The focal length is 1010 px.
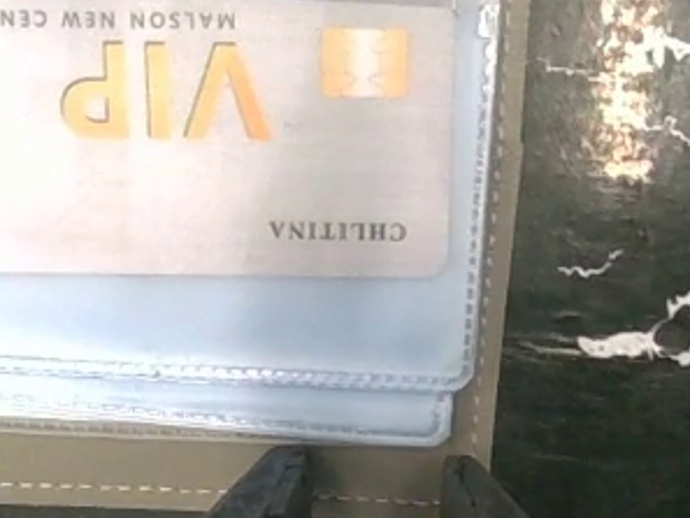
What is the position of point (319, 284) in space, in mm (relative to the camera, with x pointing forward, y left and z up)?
(137, 3, -4)

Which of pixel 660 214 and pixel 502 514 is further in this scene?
pixel 660 214

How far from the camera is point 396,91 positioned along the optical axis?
132mm

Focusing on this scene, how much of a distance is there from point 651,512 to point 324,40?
8.6 cm

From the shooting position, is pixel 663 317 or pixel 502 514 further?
pixel 663 317

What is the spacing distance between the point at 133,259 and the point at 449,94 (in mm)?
48

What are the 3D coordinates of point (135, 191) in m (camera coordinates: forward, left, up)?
(0.136, 0.028, 0.009)

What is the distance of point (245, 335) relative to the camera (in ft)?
0.457

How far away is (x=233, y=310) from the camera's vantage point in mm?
139

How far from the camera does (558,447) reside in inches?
5.92

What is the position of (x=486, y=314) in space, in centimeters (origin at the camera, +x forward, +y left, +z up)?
(14.8, -2.1, -0.8)

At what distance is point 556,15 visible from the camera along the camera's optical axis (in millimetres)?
143

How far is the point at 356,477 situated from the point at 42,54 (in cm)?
7.3

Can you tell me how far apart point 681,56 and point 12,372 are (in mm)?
104

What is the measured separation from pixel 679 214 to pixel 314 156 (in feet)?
0.177

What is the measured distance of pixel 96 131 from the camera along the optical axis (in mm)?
135

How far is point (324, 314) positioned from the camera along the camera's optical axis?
0.453 feet

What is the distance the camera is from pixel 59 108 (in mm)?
135

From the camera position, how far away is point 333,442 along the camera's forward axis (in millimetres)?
144
